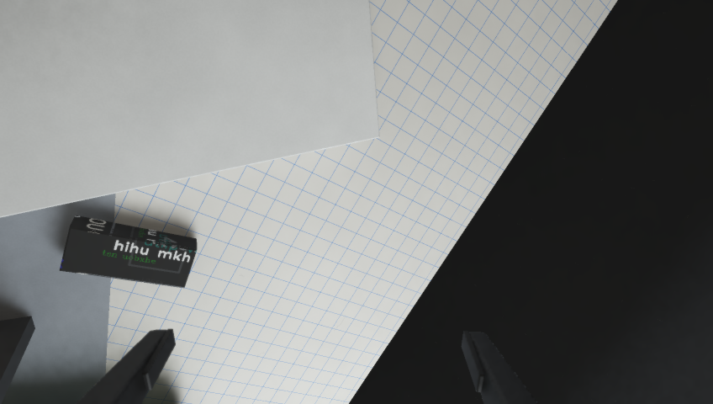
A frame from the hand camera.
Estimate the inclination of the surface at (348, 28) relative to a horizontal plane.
0°

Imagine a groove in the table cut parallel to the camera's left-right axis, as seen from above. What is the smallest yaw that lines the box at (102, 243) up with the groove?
24°

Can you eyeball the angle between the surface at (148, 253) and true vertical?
90°

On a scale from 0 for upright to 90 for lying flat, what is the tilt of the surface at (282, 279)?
90°

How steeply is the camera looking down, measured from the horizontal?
59°

